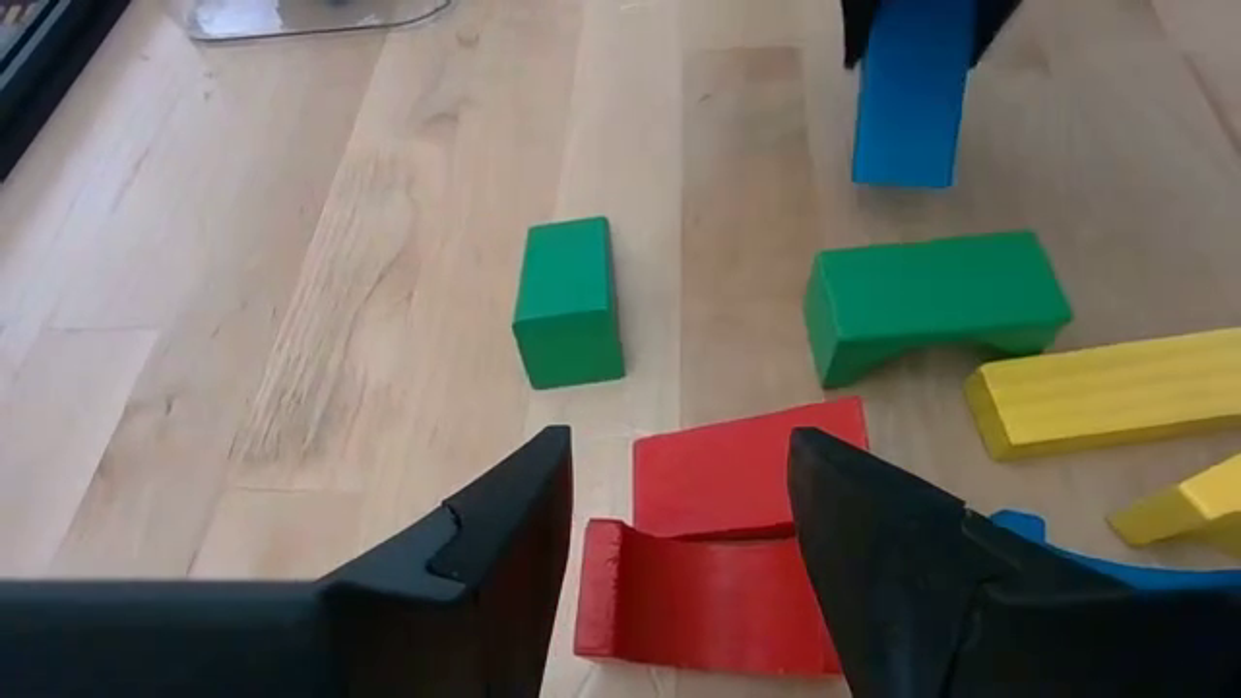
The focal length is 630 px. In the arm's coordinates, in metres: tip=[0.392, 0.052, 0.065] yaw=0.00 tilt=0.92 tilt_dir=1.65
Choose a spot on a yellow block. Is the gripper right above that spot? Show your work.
Yellow block: at (1135, 390)
Going straight down, the gripper lands at: (691, 553)
Error right in the picture ≈ 0.118 m
Error up in the picture ≈ 0.037 m
Picture right, in the arm's axes = (cos(yaw), sin(yaw)) = (cos(0.00), sin(0.00)) = (1.000, 0.000)
Picture up, in the arm's axes = (-sin(yaw), cos(yaw)) = (0.000, 1.000)
Move = error right × picture right + error up × picture up = 0.118 × (1.000, 0.000) + 0.037 × (0.000, 1.000) = (0.118, 0.037) m
New position = tip + move = (0.392, 0.052) + (0.118, 0.037) = (0.510, 0.089) m
Length of the move = √(0.118² + 0.037²) = 0.124 m
Lined up (within 0.02 m)? 0.124 ≥ 0.02, so no
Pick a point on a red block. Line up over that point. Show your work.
Red block: at (708, 468)
Going straight down, the gripper lands at: (691, 553)
Error right in the picture ≈ 0.006 m
Error up in the picture ≈ 0.022 m
Picture right, in the arm's axes = (cos(yaw), sin(yaw)) = (cos(0.00), sin(0.00)) = (1.000, 0.000)
Picture up, in the arm's axes = (-sin(yaw), cos(yaw)) = (0.000, 1.000)
Move = error right × picture right + error up × picture up = 0.006 × (1.000, 0.000) + 0.022 × (0.000, 1.000) = (0.006, 0.022) m
New position = tip + move = (0.392, 0.052) + (0.006, 0.022) = (0.398, 0.074) m
Length of the move = √(0.006² + 0.022²) = 0.023 m
Lined up before the move (within 0.02 m)? 0.023 ≥ 0.02, so no
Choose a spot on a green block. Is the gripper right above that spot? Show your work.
Green block: at (958, 289)
Going straight down, the gripper lands at: (691, 553)
Error right in the picture ≈ 0.075 m
Error up in the picture ≈ 0.061 m
Picture right, in the arm's axes = (cos(yaw), sin(yaw)) = (cos(0.00), sin(0.00)) = (1.000, 0.000)
Picture up, in the arm's axes = (-sin(yaw), cos(yaw)) = (0.000, 1.000)
Move = error right × picture right + error up × picture up = 0.075 × (1.000, 0.000) + 0.061 × (0.000, 1.000) = (0.075, 0.061) m
New position = tip + move = (0.392, 0.052) + (0.075, 0.061) = (0.467, 0.113) m
Length of the move = √(0.075² + 0.061²) = 0.097 m
Lined up (within 0.02 m)? 0.097 ≥ 0.02, so no
